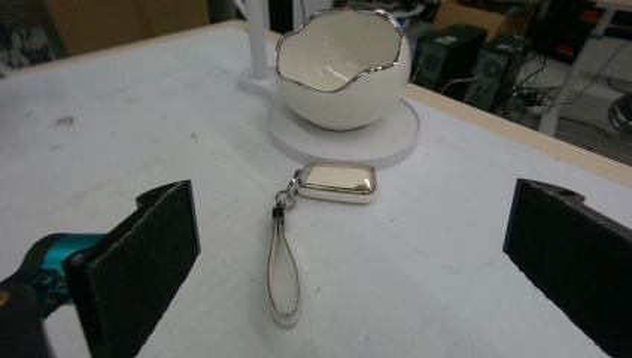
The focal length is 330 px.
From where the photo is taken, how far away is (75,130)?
35.4 cm

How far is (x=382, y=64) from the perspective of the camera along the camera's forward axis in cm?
32.7

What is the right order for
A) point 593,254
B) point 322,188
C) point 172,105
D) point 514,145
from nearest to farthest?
point 593,254 < point 322,188 < point 514,145 < point 172,105

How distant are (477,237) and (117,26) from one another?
1.867 m

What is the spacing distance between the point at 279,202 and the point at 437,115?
23.5 cm

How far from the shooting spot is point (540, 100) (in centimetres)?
170.0

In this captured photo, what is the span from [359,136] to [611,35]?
156.4 centimetres

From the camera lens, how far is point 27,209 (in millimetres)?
266

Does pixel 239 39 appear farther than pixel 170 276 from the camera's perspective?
Yes

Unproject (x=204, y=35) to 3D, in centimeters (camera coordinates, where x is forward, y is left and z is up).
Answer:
(60.2, 20.6, 26.8)

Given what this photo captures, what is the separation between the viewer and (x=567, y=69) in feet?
6.881

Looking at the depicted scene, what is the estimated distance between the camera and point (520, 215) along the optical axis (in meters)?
0.085

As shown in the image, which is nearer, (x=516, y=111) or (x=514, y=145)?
(x=514, y=145)

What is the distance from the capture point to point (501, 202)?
0.282 metres

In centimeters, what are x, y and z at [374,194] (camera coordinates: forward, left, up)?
(27.9, -5.1, -1.4)

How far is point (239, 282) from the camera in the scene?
219 mm

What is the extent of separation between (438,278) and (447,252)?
0.082 ft

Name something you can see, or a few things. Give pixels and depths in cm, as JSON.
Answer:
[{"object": "desk", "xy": [464, 269], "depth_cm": 23.0}, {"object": "key fob", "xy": [339, 182], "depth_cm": 28.0}]
